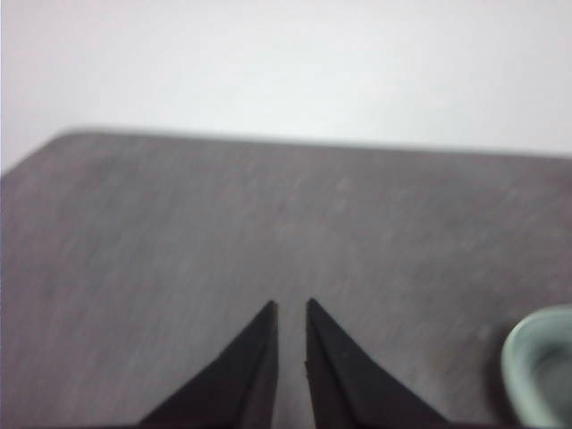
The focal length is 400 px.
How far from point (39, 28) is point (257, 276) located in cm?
54.8

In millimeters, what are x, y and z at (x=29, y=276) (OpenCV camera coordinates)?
(-216, 51, 335)

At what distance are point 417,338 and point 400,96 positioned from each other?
51.7cm

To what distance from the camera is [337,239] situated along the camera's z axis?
43.0 cm

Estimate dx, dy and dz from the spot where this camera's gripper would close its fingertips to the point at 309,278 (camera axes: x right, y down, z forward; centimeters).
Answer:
(1.4, 2.8, 24.3)

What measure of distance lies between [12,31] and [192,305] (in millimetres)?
568

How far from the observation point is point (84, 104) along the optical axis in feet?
2.207

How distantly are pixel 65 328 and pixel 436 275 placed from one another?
315 millimetres

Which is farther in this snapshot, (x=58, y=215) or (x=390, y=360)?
(x=58, y=215)

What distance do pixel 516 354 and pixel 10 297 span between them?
0.376 meters

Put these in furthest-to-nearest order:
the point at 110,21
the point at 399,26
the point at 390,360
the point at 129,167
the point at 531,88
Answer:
the point at 531,88
the point at 399,26
the point at 110,21
the point at 129,167
the point at 390,360

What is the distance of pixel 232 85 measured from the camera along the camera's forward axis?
682mm

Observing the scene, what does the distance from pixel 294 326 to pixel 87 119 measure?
567mm

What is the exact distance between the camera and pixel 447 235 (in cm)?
46.3

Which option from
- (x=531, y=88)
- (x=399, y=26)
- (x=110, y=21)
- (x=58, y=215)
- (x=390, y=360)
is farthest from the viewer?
(x=531, y=88)

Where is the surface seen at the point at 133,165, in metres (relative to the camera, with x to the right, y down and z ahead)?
(-0.218, -0.067, 0.557)

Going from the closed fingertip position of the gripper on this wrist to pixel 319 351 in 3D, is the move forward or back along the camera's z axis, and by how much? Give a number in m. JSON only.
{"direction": "back", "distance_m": 0.031}

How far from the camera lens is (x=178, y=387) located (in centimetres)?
25.5

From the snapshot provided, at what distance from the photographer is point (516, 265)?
41.9cm

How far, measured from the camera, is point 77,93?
26.14 inches

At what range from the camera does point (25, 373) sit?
253 millimetres

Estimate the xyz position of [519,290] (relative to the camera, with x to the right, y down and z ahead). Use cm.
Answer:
(21.1, 7.1, 38.0)

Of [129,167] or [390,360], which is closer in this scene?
[390,360]

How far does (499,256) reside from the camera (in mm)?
431

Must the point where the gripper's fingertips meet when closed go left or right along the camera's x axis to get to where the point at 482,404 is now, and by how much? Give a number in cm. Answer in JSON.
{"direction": "right", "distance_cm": 12.1}

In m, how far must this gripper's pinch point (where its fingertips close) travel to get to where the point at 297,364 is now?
0.171

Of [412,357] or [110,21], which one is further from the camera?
[110,21]
